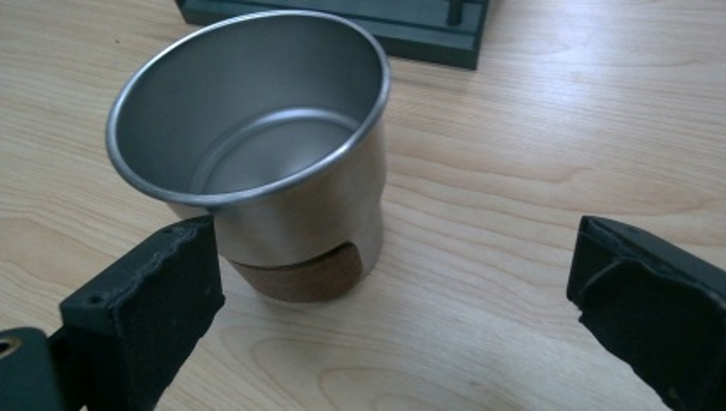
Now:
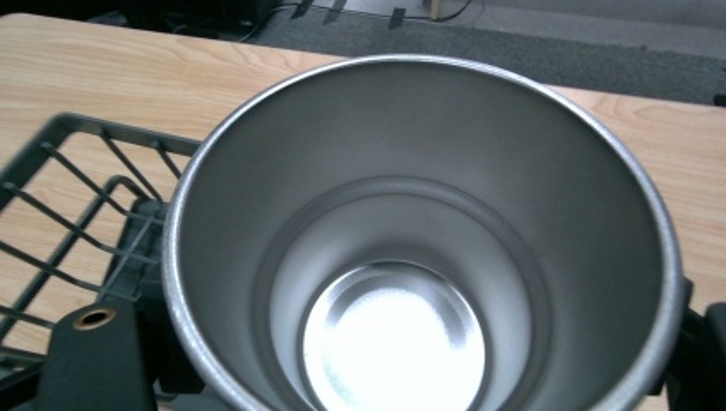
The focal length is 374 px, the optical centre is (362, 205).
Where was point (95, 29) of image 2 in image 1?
out of view
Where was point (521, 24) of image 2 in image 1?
out of view
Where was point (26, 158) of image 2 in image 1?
out of view
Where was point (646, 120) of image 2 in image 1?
out of view
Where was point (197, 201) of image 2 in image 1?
on the gripper
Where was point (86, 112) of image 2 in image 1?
out of view
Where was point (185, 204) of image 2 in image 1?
on the gripper
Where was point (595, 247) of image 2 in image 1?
on the gripper
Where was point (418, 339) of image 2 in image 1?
out of view
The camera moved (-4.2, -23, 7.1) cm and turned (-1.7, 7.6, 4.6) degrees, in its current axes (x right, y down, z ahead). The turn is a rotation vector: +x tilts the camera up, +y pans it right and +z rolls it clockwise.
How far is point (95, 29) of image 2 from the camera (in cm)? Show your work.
In image 1: out of view, so can't triangulate
Depth ≈ 36.4 cm
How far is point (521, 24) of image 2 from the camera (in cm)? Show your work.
In image 1: out of view, so can't triangulate
Depth ≈ 141.1 cm
